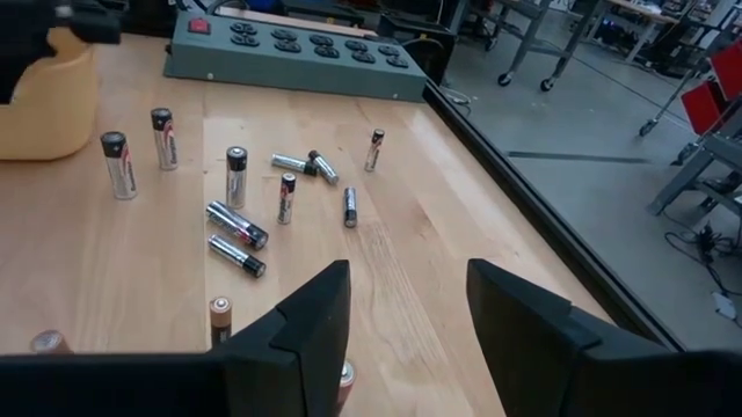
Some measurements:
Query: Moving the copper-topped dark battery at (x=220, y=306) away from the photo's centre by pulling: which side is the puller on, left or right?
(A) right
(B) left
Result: B
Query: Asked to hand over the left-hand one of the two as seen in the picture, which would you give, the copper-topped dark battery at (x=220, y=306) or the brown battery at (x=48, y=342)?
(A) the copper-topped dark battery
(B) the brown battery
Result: B
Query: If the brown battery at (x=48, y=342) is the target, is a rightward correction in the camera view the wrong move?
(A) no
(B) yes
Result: B
